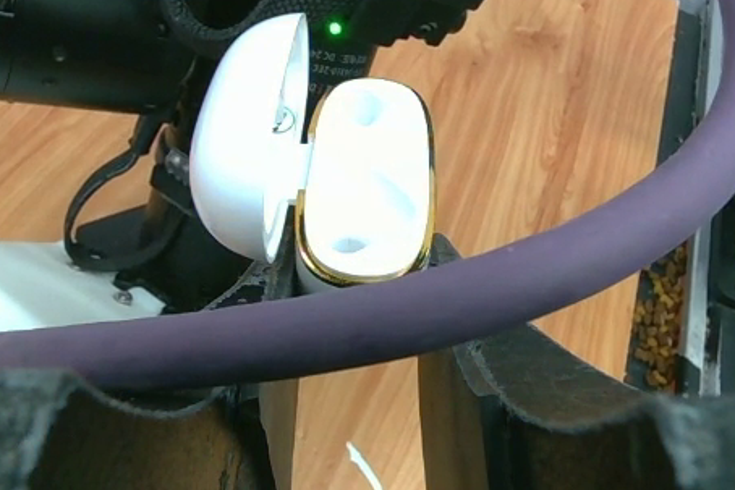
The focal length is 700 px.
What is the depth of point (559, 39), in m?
0.589
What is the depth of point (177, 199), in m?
0.208
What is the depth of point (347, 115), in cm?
12.8
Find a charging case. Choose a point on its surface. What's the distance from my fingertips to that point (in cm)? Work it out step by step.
Where the fingertips would meet: at (363, 245), depth ≈ 14.9 cm
Charging case: at (350, 173), depth ≈ 11.9 cm
Ahead = object depth − fingertip depth = 11.9 − 14.9 = -3.0 cm
Right of the fingertips ≈ -0.2 cm
Down from the fingertips ≈ -1.6 cm
Straight-line distance = √(ahead² + right² + down²) = √((-3.0)² + (-0.2)² + (-1.6)²) = 3.4 cm
